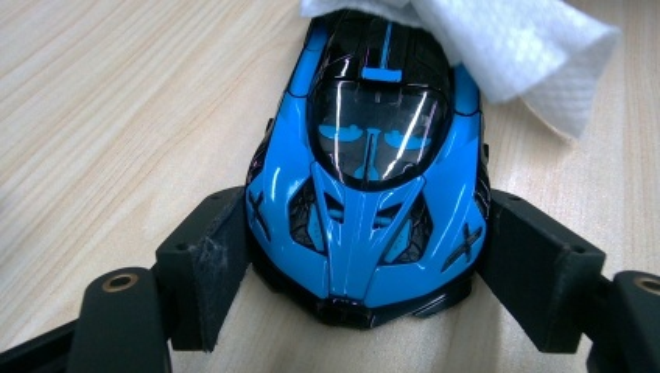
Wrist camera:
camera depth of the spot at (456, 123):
88 mm
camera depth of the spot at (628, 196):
111 mm
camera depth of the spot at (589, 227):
107 mm
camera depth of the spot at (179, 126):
137 mm
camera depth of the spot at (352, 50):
98 mm
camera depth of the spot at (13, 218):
120 mm
